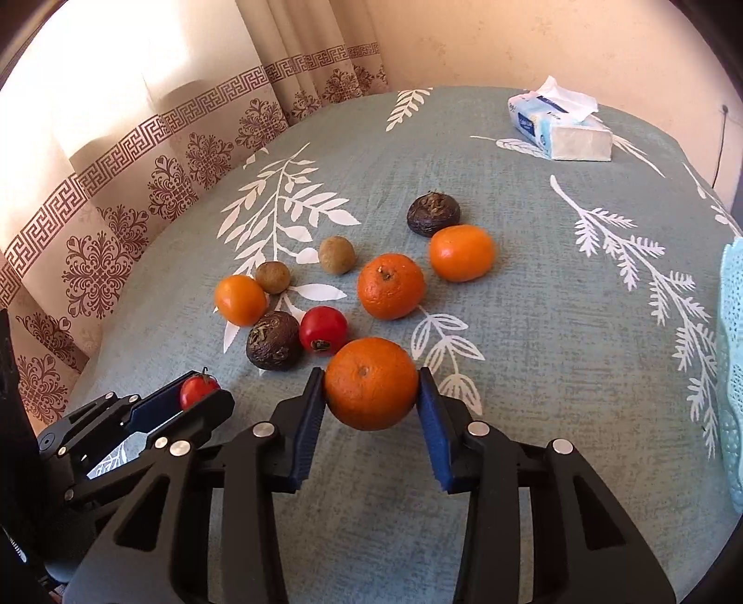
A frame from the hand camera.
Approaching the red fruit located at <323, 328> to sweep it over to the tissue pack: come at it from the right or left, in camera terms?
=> left
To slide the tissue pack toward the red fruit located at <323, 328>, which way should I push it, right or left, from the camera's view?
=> left
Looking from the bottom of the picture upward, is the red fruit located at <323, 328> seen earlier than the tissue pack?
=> yes
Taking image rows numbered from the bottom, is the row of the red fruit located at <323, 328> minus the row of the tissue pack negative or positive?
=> negative
